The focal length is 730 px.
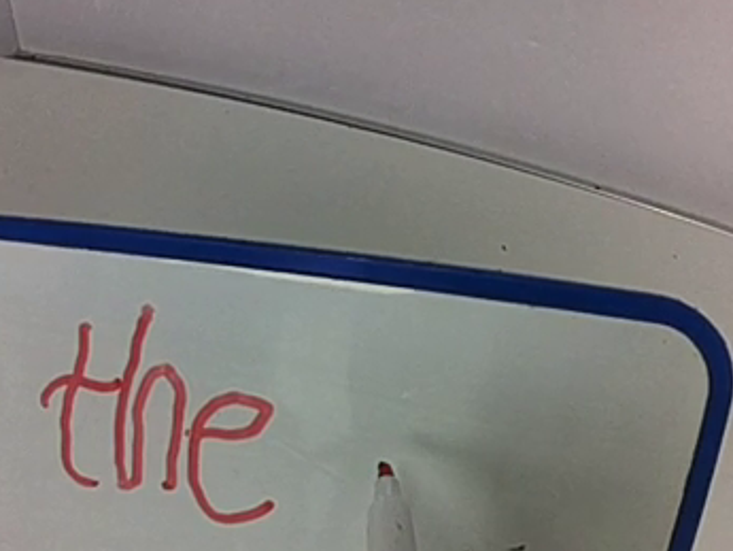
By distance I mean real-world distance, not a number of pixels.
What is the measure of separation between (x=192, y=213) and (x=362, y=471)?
15.00 inches

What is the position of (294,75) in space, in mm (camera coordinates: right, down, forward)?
(-68, -186, 664)

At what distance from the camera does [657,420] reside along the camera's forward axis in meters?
0.15

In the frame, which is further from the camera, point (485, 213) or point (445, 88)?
point (445, 88)

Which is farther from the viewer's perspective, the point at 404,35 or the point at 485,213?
the point at 404,35

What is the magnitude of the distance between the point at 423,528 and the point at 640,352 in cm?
6.3

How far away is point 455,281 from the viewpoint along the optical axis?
0.15 metres

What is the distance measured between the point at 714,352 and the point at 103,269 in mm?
138

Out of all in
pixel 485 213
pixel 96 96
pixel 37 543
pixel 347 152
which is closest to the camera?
pixel 37 543

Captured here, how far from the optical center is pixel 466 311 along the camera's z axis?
152mm

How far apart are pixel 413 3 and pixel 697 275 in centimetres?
30.5

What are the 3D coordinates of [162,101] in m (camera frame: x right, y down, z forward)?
(-0.188, -0.162, 0.648)

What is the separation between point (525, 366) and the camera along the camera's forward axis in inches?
5.98

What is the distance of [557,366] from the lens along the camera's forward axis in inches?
5.94

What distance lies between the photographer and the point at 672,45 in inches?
19.00

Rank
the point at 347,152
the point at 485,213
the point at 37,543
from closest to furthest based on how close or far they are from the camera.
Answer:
the point at 37,543 → the point at 485,213 → the point at 347,152

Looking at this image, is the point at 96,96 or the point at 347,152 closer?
the point at 347,152

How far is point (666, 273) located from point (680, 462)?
0.35 metres

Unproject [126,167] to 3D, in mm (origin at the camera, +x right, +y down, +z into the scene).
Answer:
(-192, -88, 563)

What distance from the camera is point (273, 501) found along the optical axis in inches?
6.50

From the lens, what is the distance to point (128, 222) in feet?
1.65

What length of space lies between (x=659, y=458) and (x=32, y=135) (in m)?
0.61

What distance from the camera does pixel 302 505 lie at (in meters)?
0.16
